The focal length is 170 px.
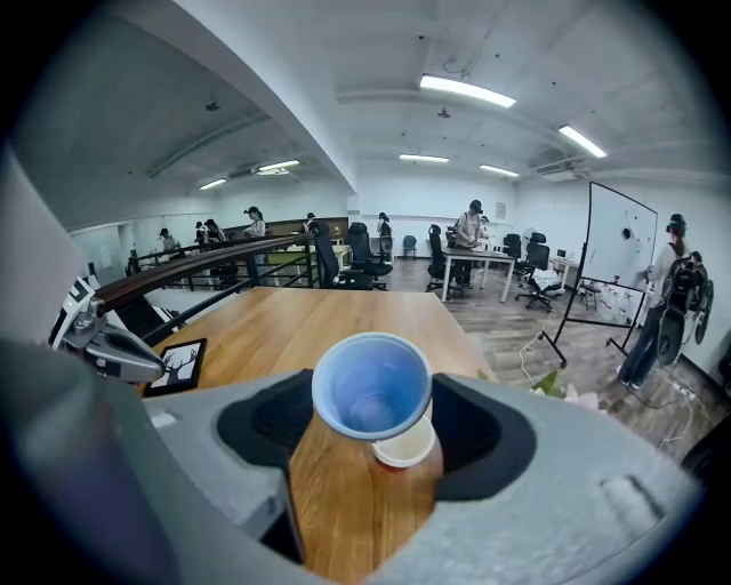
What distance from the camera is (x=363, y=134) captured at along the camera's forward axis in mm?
3430

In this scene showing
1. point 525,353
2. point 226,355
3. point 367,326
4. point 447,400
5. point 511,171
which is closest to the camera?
point 447,400

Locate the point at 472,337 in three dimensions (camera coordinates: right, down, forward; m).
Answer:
(1.139, 0.558, 1.728)

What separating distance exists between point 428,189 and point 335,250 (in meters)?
4.403

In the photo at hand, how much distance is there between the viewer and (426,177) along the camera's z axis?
4.864 m

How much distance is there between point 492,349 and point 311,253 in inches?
95.20

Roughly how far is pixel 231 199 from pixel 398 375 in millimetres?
7762

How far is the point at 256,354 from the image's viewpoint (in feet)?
1.300

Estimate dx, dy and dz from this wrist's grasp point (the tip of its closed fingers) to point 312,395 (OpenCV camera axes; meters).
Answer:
(-0.025, 0.007, -0.022)

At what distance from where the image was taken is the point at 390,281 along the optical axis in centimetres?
362.4

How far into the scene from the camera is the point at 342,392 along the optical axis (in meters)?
0.106

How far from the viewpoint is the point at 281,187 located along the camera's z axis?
4969 mm

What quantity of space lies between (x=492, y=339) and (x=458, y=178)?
5.391 meters

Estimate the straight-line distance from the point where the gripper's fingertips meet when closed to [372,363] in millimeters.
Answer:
10

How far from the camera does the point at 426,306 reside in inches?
27.84

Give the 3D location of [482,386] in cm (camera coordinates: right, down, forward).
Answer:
(4.8, 4.2, 6.0)

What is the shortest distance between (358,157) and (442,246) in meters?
4.095

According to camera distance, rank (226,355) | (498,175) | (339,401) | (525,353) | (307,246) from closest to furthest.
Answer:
(339,401) < (226,355) < (525,353) < (307,246) < (498,175)

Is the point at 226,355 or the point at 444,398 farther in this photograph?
the point at 226,355

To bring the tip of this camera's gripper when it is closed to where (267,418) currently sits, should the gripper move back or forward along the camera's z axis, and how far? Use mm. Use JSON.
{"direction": "back", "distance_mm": 55}

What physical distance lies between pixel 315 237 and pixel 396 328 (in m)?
1.479

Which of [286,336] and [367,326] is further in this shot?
[367,326]

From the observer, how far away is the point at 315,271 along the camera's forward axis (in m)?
2.438

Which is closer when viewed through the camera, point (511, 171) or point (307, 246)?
point (307, 246)

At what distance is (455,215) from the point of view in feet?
16.926

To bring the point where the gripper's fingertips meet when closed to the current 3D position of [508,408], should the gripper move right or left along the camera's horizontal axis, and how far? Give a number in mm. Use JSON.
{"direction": "right", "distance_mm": 54}

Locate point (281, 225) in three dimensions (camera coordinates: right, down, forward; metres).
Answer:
(-3.003, -2.104, 5.304)
